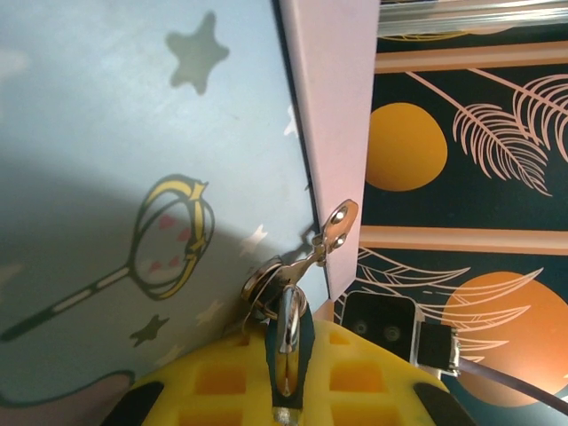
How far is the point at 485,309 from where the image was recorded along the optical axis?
625 mm

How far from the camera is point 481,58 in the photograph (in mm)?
666

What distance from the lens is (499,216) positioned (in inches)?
25.00

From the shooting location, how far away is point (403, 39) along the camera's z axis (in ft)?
2.299

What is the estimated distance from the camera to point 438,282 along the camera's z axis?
25.42 inches

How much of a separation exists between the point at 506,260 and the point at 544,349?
0.526ft

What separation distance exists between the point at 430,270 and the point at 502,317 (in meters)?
0.144

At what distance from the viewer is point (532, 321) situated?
0.608m

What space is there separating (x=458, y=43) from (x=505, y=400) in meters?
0.662

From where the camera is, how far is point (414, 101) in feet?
2.248

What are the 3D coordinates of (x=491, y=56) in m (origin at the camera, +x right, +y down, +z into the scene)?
(0.399, -0.302, 0.663)

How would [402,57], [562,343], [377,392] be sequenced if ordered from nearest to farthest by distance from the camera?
[377,392]
[562,343]
[402,57]

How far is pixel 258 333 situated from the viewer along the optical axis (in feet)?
0.277

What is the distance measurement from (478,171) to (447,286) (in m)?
0.221

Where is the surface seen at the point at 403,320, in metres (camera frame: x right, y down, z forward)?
(0.067, 0.058, 0.192)

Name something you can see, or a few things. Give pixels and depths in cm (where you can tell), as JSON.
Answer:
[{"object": "ring", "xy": [262, 284]}, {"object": "padlock", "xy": [286, 351], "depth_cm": 6.9}]

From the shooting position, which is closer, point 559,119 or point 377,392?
point 377,392

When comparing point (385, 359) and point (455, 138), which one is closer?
point (385, 359)
